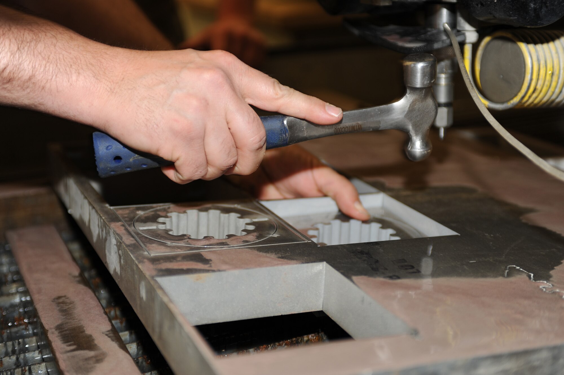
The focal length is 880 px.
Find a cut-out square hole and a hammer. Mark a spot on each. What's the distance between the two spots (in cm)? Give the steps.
Cut-out square hole: at (281, 298), depth ≈ 65.1 cm
Hammer: at (301, 129), depth ≈ 71.0 cm
Offset in the image plane ≈ 13.1 cm
Depth offset = 71.0 - 65.1 = 5.9 cm
Total distance = sqrt(offset in the image plane^2 + depth offset^2) = sqrt(13.1^2 + 5.9^2) = 14.4 cm
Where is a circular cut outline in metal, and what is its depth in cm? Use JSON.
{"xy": [206, 242], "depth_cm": 69.7}
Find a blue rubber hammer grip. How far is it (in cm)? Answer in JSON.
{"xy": [140, 160], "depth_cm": 69.4}
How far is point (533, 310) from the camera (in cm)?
60.1
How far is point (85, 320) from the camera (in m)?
0.689
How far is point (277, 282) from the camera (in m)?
0.648
